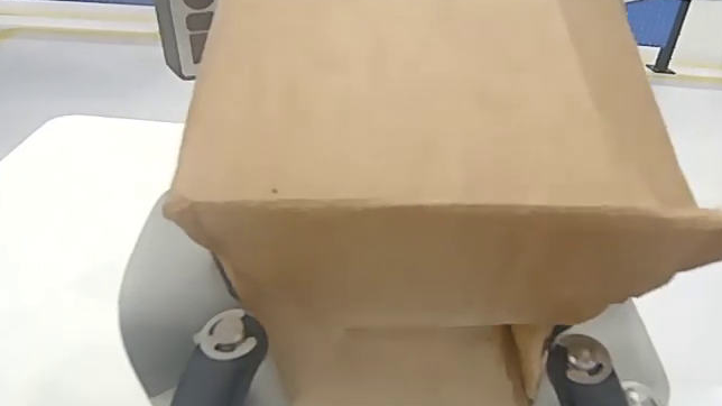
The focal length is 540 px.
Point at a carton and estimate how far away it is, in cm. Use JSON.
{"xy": [418, 72], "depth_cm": 8.3}
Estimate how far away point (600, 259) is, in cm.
8.1
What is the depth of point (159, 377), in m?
0.092
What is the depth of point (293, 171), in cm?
7.2
